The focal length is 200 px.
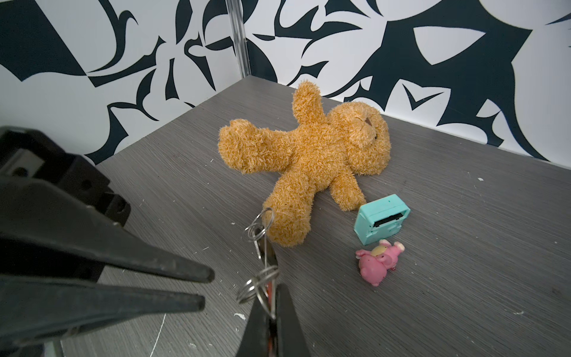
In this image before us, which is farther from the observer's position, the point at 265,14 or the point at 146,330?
the point at 265,14

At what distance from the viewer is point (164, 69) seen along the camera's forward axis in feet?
1.977

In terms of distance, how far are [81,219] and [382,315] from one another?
0.308 m

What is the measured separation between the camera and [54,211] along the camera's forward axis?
3.07 inches

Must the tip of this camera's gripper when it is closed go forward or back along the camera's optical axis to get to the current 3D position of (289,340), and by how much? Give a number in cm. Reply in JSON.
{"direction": "back", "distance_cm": 3.3}

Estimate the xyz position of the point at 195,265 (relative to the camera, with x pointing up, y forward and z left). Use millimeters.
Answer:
(-36, 90, 35)

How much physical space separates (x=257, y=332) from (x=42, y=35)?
0.669m

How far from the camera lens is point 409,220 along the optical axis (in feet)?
1.072

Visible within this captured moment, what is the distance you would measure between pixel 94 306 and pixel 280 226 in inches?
7.81

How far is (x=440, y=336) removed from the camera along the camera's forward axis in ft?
0.758

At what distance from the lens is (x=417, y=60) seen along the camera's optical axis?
0.449 metres

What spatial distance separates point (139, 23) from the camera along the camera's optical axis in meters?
0.519

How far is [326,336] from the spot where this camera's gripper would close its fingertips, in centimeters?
20.5

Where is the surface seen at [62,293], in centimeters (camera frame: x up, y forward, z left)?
(-3.7, 7.0, 7.3)

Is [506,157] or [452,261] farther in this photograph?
[506,157]

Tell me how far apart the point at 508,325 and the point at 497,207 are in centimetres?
17.6

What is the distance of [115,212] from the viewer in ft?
0.428

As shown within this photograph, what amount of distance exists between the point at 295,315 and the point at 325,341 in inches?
8.71

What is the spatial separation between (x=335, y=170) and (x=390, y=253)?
14.1 cm

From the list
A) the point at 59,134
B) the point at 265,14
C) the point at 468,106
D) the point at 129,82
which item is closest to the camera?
the point at 468,106

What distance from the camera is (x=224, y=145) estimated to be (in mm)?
274

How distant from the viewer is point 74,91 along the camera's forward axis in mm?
479

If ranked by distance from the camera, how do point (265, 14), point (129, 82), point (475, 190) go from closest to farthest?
point (475, 190) < point (129, 82) < point (265, 14)

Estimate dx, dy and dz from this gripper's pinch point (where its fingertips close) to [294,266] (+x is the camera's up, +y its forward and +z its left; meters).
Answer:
(-0.070, 0.204, -0.033)

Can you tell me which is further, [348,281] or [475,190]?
[475,190]

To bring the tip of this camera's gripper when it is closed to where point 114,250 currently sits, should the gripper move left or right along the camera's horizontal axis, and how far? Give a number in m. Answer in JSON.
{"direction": "left", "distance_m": 0.062}

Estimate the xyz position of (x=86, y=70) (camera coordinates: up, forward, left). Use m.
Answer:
(0.248, 0.481, 0.447)
